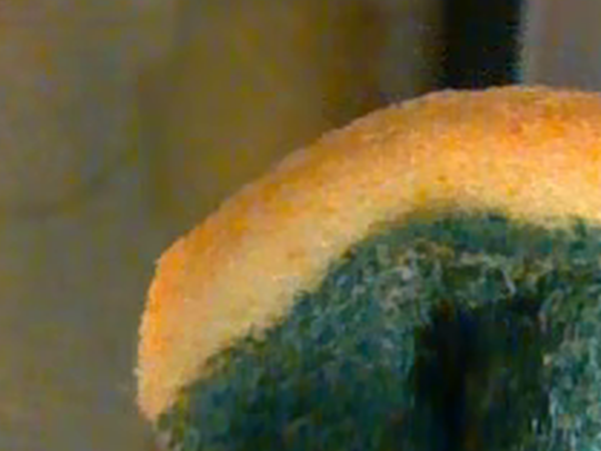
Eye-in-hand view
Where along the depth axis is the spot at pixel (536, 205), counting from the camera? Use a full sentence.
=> Along the camera's viewing axis, the spot at pixel (536, 205) is 72 millimeters out.
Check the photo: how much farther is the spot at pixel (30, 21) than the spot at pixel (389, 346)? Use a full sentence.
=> The spot at pixel (30, 21) is more remote from the camera than the spot at pixel (389, 346) by 126 millimeters.
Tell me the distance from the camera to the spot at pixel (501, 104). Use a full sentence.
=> The depth of the spot at pixel (501, 104) is 78 millimeters.
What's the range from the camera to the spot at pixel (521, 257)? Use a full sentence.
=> Along the camera's viewing axis, the spot at pixel (521, 257) is 72 millimeters out.
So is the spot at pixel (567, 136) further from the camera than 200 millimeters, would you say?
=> Nope.
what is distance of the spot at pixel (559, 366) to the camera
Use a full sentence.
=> The distance from the camera to the spot at pixel (559, 366) comes out to 70 millimeters.
